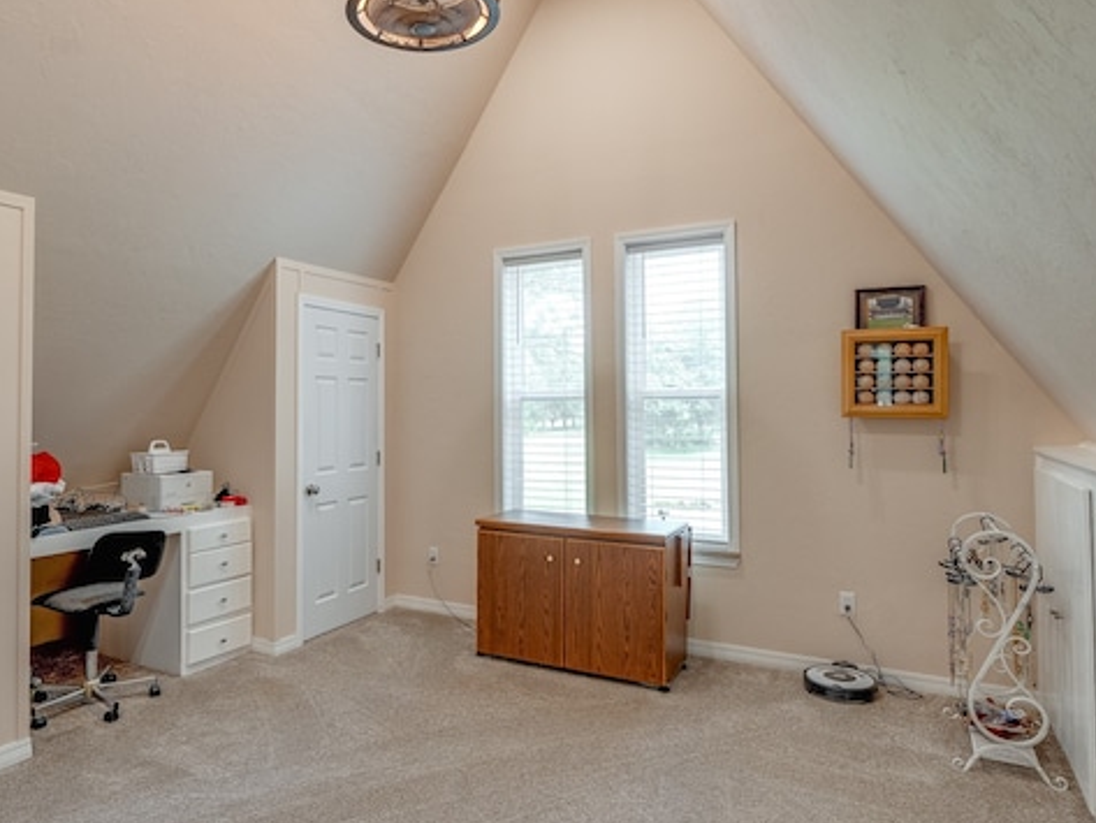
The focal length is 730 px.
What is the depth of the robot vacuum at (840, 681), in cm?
349.2
